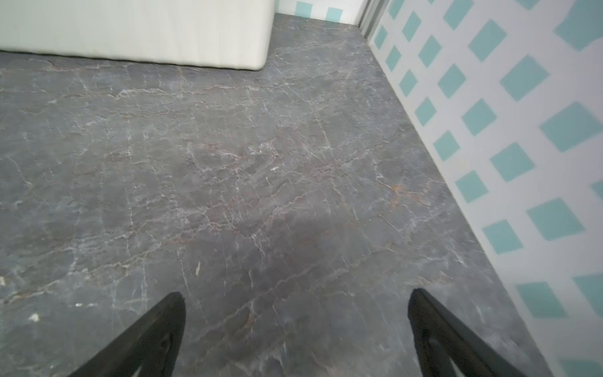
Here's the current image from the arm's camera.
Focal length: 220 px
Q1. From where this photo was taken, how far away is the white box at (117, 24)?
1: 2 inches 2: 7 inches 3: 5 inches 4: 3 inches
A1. 2

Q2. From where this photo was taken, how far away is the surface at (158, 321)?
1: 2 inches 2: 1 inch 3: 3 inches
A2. 3

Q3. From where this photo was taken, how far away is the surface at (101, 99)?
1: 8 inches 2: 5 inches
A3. 1

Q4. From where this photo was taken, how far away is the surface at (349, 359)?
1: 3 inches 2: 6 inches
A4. 2

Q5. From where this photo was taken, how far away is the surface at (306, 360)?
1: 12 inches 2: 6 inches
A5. 2

